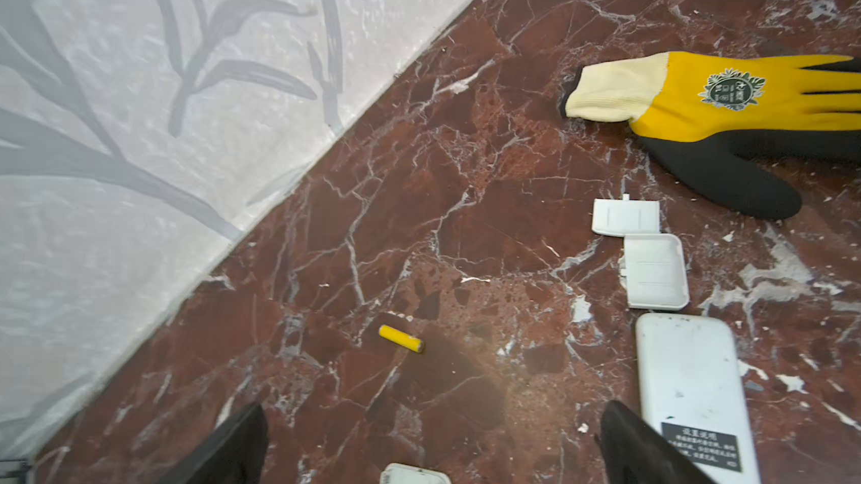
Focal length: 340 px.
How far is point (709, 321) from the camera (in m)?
0.225
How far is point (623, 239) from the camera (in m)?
0.283
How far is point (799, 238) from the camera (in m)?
0.241
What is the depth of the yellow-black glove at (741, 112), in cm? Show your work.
Physical size: about 12.2 cm
Edge pixels: (739, 211), (743, 59)
Apparent size = sqrt((743 - 739)^2 + (211 - 59)^2) = 152 px
Depth = focal length * physical size / apparent size = 340 * 12.2 / 152 = 27.3 cm
